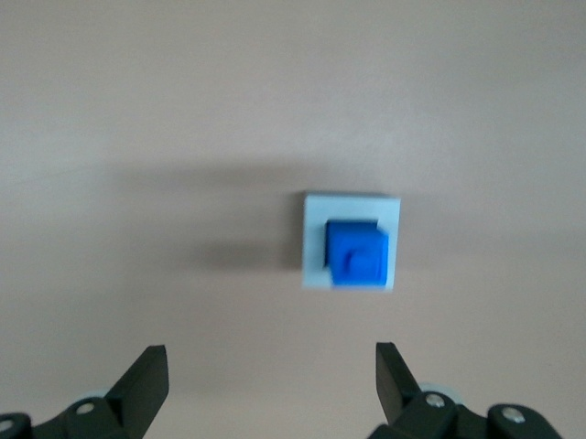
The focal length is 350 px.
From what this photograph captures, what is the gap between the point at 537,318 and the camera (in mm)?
437

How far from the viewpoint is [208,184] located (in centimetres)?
41.5

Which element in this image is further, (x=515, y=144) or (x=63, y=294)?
(x=63, y=294)

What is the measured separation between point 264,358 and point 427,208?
0.28 meters

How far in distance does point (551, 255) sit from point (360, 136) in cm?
27.5

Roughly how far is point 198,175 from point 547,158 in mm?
408

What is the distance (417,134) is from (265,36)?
0.20 m

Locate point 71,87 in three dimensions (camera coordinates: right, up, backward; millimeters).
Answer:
(-259, 153, -401)

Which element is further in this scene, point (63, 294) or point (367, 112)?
point (63, 294)

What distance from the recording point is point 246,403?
1.518ft

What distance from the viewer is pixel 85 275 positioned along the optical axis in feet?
1.43

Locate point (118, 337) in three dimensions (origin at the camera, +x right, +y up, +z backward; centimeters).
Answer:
(-22.9, -15.2, -44.9)

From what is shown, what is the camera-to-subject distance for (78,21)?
390mm

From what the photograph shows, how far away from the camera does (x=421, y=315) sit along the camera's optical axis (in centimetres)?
43.9

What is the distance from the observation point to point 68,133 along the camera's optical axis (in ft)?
1.34

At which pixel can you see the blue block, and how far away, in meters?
(358, 255), 0.316 meters

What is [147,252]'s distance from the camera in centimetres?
42.9

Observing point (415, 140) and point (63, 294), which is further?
point (63, 294)
